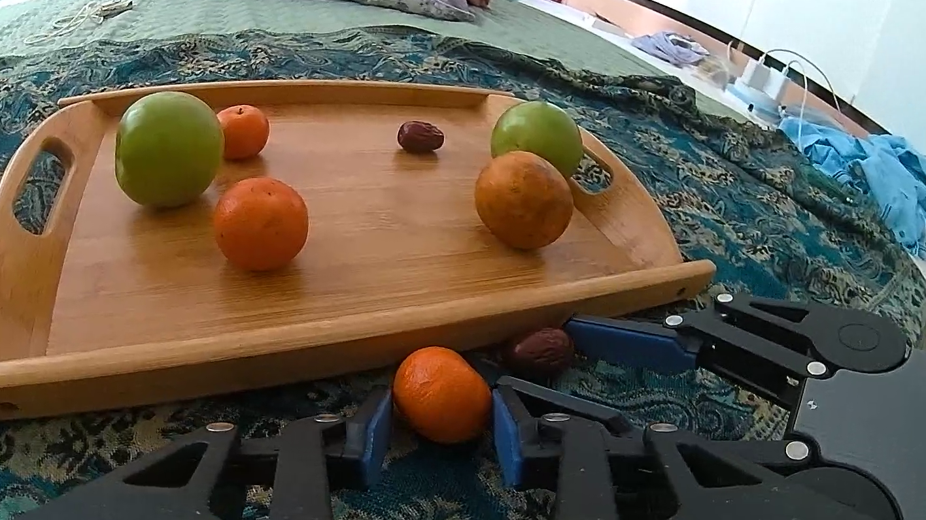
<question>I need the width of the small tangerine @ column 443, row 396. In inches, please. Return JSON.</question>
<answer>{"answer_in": 1.3}</answer>
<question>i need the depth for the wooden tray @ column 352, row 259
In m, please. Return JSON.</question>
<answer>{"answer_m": 0.217}</answer>
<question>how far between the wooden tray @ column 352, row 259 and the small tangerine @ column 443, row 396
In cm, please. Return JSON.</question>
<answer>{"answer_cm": 9.8}</answer>
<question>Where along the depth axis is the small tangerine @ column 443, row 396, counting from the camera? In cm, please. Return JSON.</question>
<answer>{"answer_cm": 13.9}</answer>
